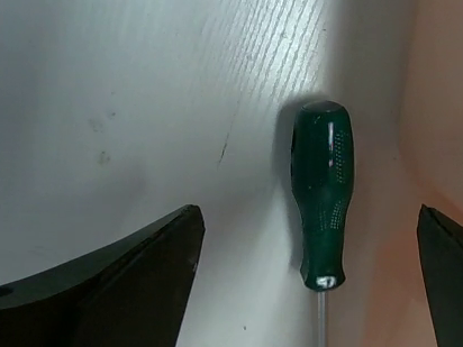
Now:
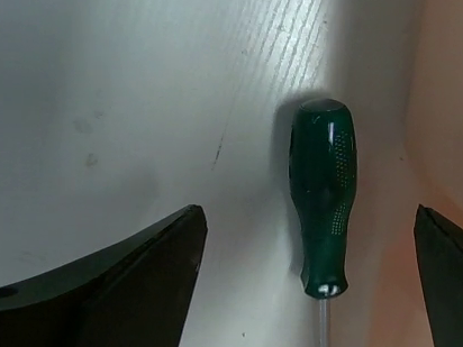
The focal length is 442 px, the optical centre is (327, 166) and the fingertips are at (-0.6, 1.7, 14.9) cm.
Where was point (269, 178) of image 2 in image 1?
[271, 176]
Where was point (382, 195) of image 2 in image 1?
[377, 193]
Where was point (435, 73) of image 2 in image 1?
[426, 77]
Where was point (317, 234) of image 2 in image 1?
[316, 229]
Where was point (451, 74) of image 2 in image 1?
[441, 77]
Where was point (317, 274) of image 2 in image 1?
[316, 267]
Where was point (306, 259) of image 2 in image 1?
[305, 253]
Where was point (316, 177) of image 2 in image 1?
[317, 175]
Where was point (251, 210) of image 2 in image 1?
[253, 207]
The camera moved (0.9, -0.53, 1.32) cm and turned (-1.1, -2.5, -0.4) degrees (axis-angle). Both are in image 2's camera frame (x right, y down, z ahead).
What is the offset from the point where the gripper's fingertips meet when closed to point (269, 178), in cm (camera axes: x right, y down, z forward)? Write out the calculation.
Match in image 1: (271, 176)
Lens distortion: small
With the camera's turn undone = (271, 176) rotated by (1.1, 2.5, 0.4) degrees = (290, 167)
Parallax in x = 290 - 269 = 21 px
Pixels from centre = 290 - 327 = -37 px
Depth = (focal length * move right - pixels from centre * move ahead) / parallax = (442 * 0.9 - (-37) * 1.32) / 21 = (397.8 - (-48.84)) / 21 = 446.64 / 21 = 21.3 cm
Right of the camera = (x - centre x) * depth / focal length = (269 - 327) * 21.3 / 442 = -2.8 cm
Down from the camera = (y - centre y) * depth / focal length = (178 - 166) * 21.3 / 442 = 0.6 cm
Offset = (right, down, depth) - fingertips = (-2.8, 0.6, 21.3) - (-0.6, 1.7, 14.9) = (-2.2, -1.1, 6.4) cm
Between the fingers? no
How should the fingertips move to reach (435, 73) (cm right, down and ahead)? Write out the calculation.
Match in image 1: (426, 77)
Lens distortion: small
With the camera's turn undone = (426, 77) rotated by (1.1, 2.5, 0.4) degrees = (448, 68)
Parallax in x = 448 - 435 = 13 px
Pixels from centre = 448 - 327 = 121 px
Depth = (focal length * move right - pixels from centre * move ahead) / parallax = (442 * 0.9 - 121 * 1.32) / 13 = (397.8 - 159.72) / 13 = 238.08 / 13 = 18.3 cm
Right of the camera = (x - centre x) * depth / focal length = (435 - 327) * 18.3 / 442 = 4.5 cm
Down from the camera = (y - centre y) * depth / focal length = (73 - 166) * 18.3 / 442 = -3.9 cm
Offset = (right, down, depth) - fingertips = (4.5, -3.9, 18.3) - (-0.6, 1.7, 14.9) = (5.1, -5.6, 3.4) cm
Between the fingers? no
